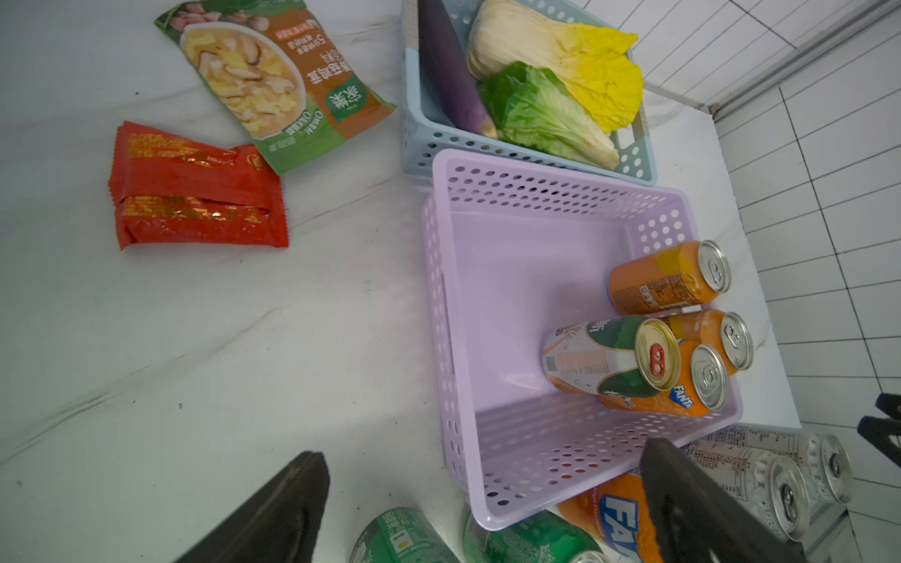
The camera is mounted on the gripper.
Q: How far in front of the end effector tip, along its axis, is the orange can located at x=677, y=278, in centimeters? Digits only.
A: 22.4
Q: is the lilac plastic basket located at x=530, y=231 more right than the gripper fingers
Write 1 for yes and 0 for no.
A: 1
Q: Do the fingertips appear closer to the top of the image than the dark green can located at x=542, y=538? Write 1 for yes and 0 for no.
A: 1
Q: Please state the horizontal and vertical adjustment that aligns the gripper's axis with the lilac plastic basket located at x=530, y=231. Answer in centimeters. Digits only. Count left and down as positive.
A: [-8.1, 3.0]
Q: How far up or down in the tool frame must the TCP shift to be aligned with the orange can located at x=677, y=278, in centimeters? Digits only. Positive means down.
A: 5.3
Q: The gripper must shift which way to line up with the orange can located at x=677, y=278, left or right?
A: right
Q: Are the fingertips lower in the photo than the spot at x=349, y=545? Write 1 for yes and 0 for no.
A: 0
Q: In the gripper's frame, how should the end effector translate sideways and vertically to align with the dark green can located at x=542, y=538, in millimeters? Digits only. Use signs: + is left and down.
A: [-52, 142]
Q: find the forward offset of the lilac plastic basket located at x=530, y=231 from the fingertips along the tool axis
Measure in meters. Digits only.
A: 0.295
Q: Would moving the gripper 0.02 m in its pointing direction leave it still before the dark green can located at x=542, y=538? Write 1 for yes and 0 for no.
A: 1
